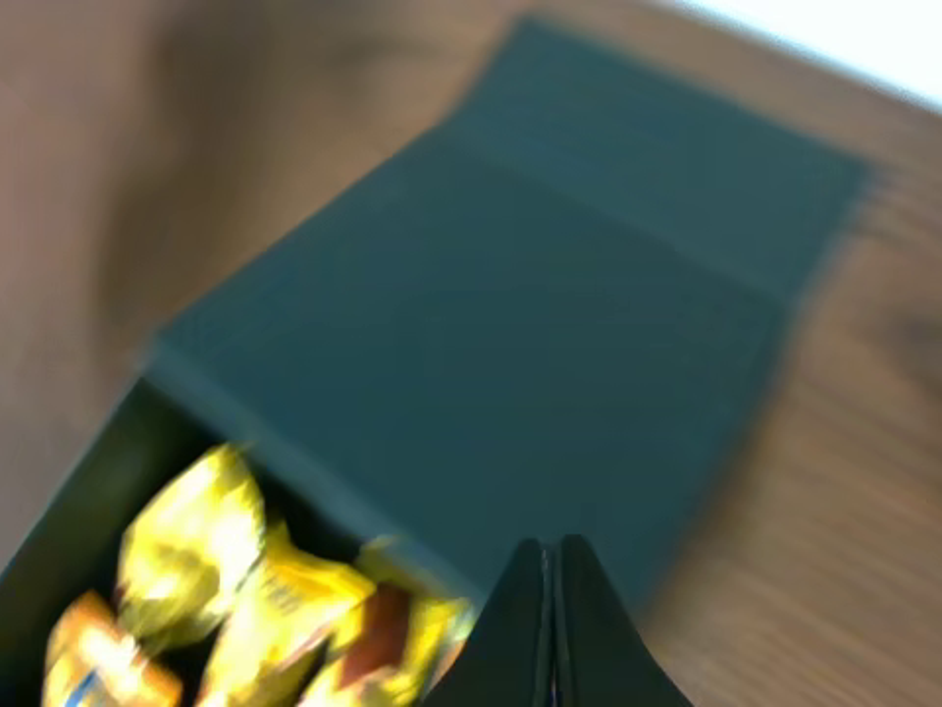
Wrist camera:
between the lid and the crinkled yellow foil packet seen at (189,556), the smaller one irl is the crinkled yellow foil packet.
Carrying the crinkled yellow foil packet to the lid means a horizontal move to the right in the frame.
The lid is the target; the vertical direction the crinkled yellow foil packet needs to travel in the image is up.
